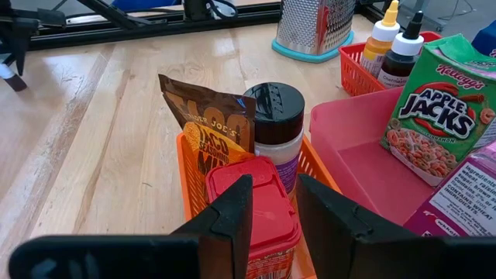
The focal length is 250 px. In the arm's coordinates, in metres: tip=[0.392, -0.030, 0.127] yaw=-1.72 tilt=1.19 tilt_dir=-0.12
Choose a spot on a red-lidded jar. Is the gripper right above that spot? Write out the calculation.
Red-lidded jar: pixel (276, 228)
Going straight down, the gripper lands at: (273, 232)
Offset right in the image ≈ 0.002 m
Offset up in the image ≈ 0.002 m
Image right, in the arm's axes = (cos(yaw), sin(yaw)) = (cos(-1.72), sin(-1.72)) = (-0.149, -0.989)
Image up, in the arm's axes = (-sin(yaw), cos(yaw)) = (0.989, -0.149)
Move = offset right * image right + offset up * image up = 0.002 * (-0.149, -0.989) + 0.002 * (0.989, -0.149) = (0.002, -0.002) m
New position = tip + move = (0.392, -0.030) + (0.002, -0.002) = (0.394, -0.032) m
Length of the move = sqrt(0.002^2 + (-0.002)^2) = 0.003 m
Lined up (within 0.02 m)? 0.003 < 0.02, so yes
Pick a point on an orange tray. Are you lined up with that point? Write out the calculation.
Orange tray: pixel (311, 165)
Going straight down, the gripper lands at: (273, 232)
Offset right in the image ≈ 0.038 m
Offset up in the image ≈ 0.077 m
Image right, in the arm's axes = (cos(yaw), sin(yaw)) = (cos(-1.72), sin(-1.72)) = (-0.149, -0.989)
Image up, in the arm's axes = (-sin(yaw), cos(yaw)) = (0.989, -0.149)
Move = offset right * image right + offset up * image up = 0.038 * (-0.149, -0.989) + 0.077 * (0.989, -0.149) = (0.070, -0.049) m
New position = tip + move = (0.392, -0.030) + (0.070, -0.049) = (0.462, -0.079) m
Length of the move = sqrt(0.070^2 + (-0.049)^2) = 0.085 m
Lined up (within 0.02 m)? 0.085 >= 0.02, so no
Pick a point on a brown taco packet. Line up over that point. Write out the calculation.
Brown taco packet: pixel (214, 115)
Going straight down, the gripper lands at: (273, 232)
Offset right in the image ≈ -0.035 m
Offset up in the image ≈ 0.070 m
Image right, in the arm's axes = (cos(yaw), sin(yaw)) = (cos(-1.72), sin(-1.72)) = (-0.149, -0.989)
Image up, in the arm's axes = (-sin(yaw), cos(yaw)) = (0.989, -0.149)
Move = offset right * image right + offset up * image up = -0.035 * (-0.149, -0.989) + 0.070 * (0.989, -0.149) = (0.074, 0.024) m
New position = tip + move = (0.392, -0.030) + (0.074, 0.024) = (0.466, -0.006) m
Length of the move = sqrt(0.074^2 + 0.024^2) = 0.078 m
Lined up already (within 0.02 m)? 0.078 >= 0.02, so no
